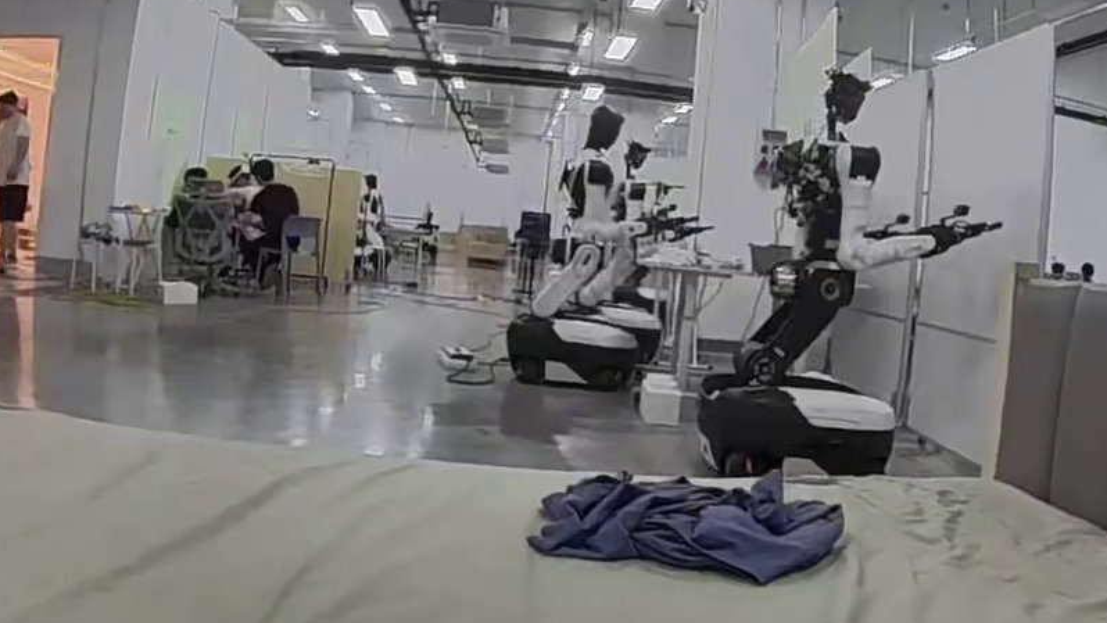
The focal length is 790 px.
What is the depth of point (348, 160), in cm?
820.4
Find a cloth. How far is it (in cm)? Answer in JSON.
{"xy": [753, 536], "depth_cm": 81.8}
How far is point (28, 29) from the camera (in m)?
6.41
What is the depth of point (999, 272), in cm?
286.5
